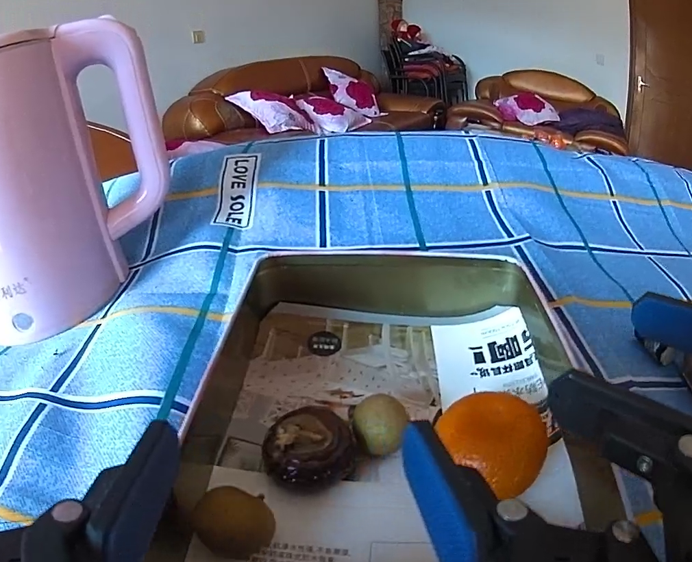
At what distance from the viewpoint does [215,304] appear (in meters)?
0.263

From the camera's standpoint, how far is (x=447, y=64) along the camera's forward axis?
138.18 inches

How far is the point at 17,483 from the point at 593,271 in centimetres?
40.0

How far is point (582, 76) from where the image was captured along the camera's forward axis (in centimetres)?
318.8

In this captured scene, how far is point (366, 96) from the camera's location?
9.614 ft

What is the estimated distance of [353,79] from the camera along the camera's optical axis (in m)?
2.973

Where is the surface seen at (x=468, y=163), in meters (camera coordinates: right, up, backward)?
(0.122, 0.116, -0.391)

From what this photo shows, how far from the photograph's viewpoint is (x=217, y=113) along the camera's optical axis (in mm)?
2129

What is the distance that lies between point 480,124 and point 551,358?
322.5 centimetres

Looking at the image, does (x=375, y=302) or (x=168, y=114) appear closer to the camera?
(x=375, y=302)

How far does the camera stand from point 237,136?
205.3 cm

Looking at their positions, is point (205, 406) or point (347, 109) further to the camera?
point (347, 109)

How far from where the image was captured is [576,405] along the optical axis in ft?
0.330

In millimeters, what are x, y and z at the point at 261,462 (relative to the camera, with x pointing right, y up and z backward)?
(-35, -77, -163)

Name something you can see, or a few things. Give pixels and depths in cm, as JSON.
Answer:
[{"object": "dark brown wrinkled fruit", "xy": [308, 443], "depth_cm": 14.8}, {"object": "small greenish fruit", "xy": [379, 424], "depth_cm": 15.8}, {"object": "rectangular metal tin", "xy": [390, 263], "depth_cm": 23.0}, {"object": "brownish-green kiwi", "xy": [231, 520], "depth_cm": 12.2}, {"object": "pink electric kettle", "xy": [27, 181], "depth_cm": 20.7}]

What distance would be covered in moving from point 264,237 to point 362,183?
10.7 centimetres

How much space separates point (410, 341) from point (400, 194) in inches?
6.92

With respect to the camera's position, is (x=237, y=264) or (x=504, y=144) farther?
(x=504, y=144)
